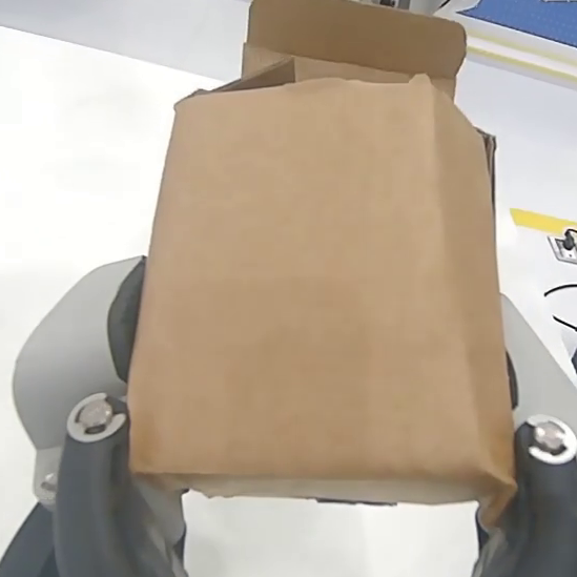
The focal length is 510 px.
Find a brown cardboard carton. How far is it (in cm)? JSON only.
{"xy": [318, 344], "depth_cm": 8.8}
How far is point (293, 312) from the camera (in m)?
0.09
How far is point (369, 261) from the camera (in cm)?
9.2
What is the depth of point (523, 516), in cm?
7.8
